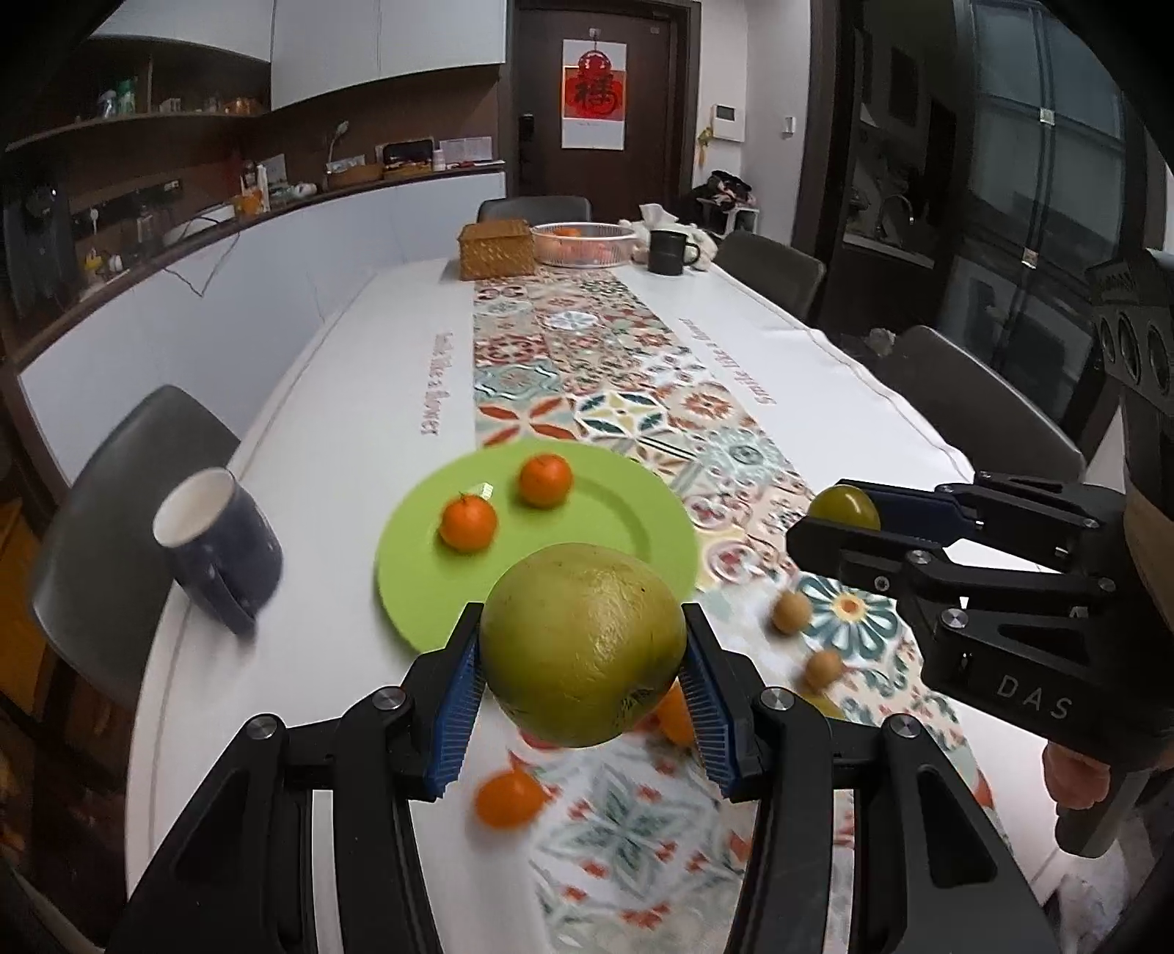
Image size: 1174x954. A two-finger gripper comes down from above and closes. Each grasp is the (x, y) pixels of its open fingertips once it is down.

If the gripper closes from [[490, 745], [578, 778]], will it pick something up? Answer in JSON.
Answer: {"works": false, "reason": "slips"}

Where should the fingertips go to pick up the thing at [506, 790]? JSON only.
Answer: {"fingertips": [[489, 765], [538, 842]]}

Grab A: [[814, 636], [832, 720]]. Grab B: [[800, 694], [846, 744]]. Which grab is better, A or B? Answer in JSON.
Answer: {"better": "A", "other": "slips"}

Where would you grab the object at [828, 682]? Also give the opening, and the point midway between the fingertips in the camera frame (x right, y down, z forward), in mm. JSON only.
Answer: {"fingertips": [[792, 652], [839, 699]], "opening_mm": 45, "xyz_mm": [146, 110, 238]}

